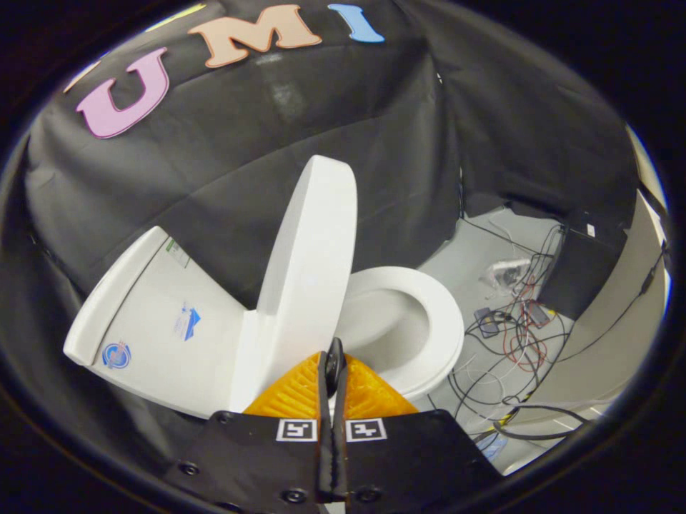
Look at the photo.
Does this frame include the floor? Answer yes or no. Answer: yes
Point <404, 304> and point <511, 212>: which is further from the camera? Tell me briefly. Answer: Point <511, 212> is the farther one.
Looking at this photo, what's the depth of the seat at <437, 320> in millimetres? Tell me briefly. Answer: It's 358 mm away.
